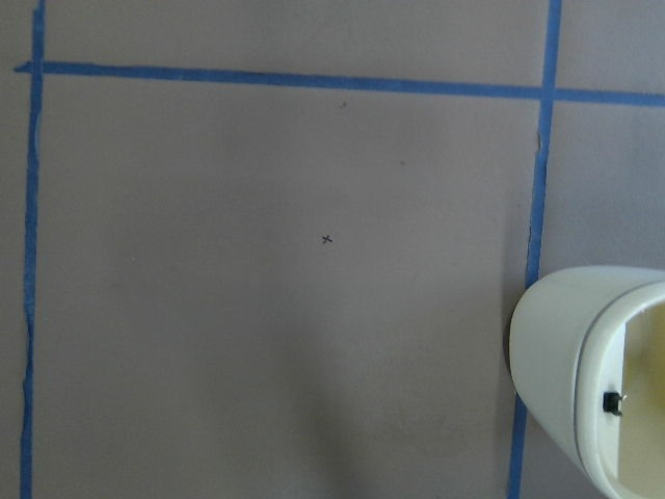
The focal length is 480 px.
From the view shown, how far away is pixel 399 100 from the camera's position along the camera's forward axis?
38.0 cm

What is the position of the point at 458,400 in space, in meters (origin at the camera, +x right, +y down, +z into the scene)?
(0.103, 0.126, 0.397)

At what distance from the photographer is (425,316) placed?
0.392 meters

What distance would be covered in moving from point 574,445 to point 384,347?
6.18 inches

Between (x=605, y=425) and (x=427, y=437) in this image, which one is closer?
(x=605, y=425)

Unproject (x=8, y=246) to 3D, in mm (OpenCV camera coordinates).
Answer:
(-262, -1, 385)

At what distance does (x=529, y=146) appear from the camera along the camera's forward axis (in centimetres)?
38.3

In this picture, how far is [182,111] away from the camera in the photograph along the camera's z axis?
0.379m

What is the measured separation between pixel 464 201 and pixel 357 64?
137mm

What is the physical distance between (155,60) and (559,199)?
1.112 ft

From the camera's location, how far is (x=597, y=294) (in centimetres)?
28.6

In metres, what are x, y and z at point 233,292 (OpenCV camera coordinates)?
(-0.082, 0.036, 0.390)

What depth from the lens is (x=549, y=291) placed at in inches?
13.54

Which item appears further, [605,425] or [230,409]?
[230,409]

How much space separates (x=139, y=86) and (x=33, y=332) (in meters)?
0.216

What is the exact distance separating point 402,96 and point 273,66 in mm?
104

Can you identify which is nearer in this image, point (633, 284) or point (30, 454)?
point (633, 284)

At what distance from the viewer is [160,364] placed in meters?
0.393

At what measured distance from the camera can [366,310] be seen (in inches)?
15.43

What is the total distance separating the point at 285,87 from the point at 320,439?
0.287 metres

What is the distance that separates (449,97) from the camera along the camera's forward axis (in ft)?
1.247
